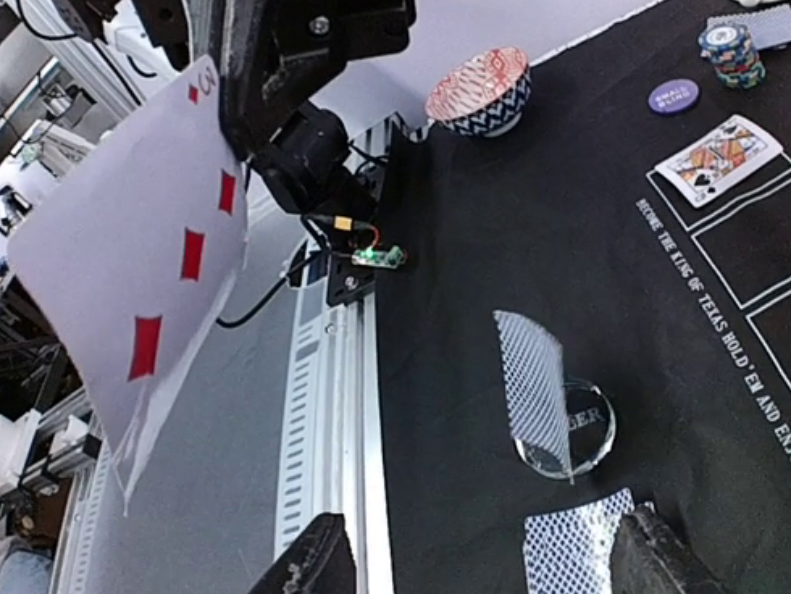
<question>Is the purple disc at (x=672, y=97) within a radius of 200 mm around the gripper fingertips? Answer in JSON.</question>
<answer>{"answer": false}</answer>
